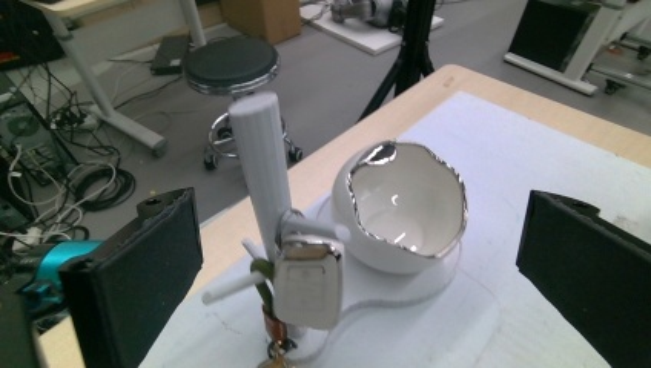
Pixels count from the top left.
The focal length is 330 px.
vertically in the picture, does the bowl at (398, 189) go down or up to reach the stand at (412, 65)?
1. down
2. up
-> 2
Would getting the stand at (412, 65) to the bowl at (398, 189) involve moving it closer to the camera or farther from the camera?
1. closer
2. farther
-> 1
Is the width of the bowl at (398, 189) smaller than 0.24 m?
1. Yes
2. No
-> 1
